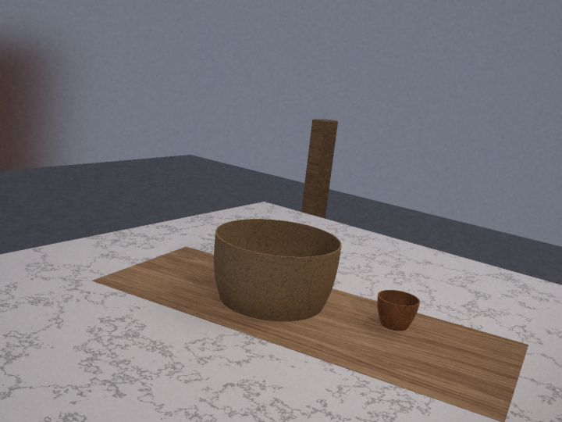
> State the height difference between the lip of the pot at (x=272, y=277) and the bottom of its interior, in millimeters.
around 108 mm
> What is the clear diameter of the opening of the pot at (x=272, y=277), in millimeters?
around 211 mm
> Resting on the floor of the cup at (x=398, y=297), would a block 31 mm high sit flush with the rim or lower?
yes
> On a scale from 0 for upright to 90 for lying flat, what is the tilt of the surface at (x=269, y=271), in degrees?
around 1 deg
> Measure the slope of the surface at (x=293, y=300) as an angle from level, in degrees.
around 80 deg
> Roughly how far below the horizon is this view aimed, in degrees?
around 14 deg
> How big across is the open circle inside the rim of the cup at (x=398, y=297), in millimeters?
around 65 mm
